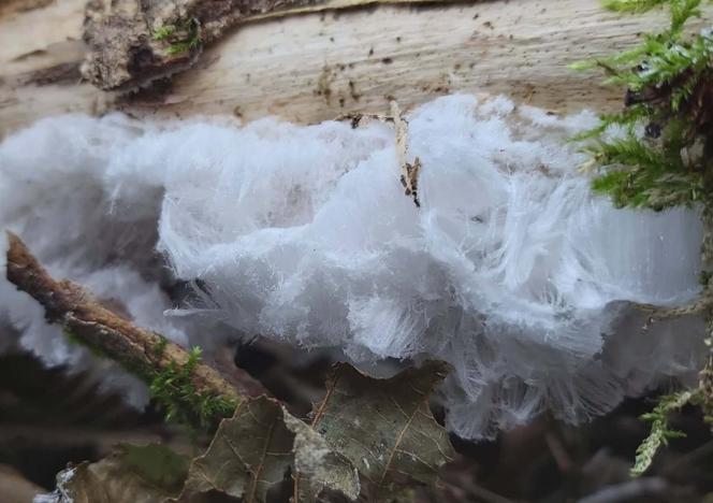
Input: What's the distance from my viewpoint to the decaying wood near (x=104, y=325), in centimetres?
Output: 21.5 cm
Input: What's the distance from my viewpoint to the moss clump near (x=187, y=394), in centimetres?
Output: 21.5 cm
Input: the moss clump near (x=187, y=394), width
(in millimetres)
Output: 15 mm
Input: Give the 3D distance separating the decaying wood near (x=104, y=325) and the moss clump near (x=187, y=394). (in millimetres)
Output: 21 mm
